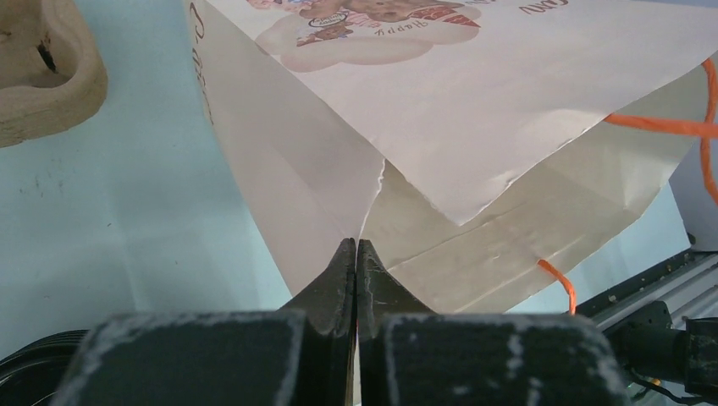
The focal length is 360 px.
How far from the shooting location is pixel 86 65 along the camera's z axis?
222mm

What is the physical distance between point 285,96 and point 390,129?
0.184 ft

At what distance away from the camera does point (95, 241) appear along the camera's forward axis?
26.9 cm

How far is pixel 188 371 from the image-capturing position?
0.030 meters

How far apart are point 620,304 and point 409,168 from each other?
542 mm

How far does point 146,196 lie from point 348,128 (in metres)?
0.233

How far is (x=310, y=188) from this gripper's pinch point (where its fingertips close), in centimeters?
3.1

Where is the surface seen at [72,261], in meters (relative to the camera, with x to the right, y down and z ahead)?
(-0.209, 0.042, 0.261)

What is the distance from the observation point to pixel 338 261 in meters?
0.114

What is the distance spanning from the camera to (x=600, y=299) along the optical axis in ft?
1.606

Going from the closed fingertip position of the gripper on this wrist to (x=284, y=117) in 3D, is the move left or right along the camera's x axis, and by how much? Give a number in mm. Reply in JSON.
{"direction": "left", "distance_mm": 31}

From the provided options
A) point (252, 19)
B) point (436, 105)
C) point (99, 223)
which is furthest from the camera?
point (99, 223)

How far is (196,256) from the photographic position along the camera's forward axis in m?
0.295

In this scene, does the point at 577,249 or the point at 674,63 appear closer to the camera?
the point at 674,63

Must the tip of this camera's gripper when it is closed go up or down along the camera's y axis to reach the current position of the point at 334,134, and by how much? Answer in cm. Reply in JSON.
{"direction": "up", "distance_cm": 4.3}

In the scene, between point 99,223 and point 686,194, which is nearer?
point 99,223

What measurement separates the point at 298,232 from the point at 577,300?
447 mm

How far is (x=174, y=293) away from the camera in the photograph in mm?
284

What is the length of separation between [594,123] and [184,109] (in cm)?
30.5

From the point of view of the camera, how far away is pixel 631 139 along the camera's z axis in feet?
0.719

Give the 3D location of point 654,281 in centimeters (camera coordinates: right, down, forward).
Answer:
(44.9, 11.7, 55.0)

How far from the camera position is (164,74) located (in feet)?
1.019

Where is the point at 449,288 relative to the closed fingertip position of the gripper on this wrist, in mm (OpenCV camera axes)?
(52, 30, 56)

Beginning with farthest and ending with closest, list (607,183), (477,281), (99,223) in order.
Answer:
(99,223), (607,183), (477,281)

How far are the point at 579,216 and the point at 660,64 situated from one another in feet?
0.385

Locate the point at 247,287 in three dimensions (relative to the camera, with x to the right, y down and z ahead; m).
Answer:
(-0.096, 0.070, 0.307)

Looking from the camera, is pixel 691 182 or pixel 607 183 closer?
pixel 607 183
